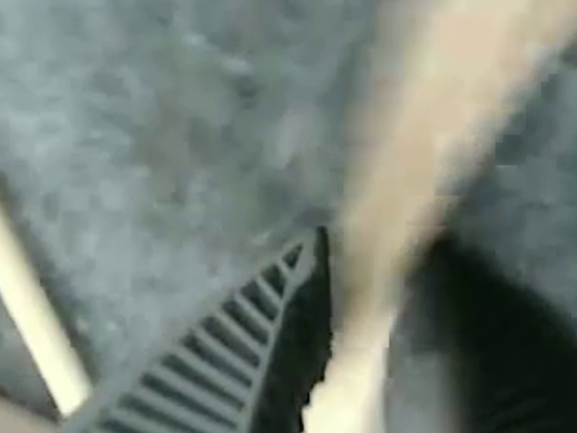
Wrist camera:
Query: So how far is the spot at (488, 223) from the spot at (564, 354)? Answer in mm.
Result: 29 mm
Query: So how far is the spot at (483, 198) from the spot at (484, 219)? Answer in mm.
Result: 3 mm
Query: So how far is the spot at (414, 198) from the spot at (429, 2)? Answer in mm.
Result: 29 mm
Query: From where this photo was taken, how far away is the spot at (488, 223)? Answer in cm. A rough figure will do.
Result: 12 cm
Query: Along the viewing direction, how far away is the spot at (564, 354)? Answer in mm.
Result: 97 mm
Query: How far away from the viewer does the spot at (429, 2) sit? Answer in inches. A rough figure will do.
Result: 4 in
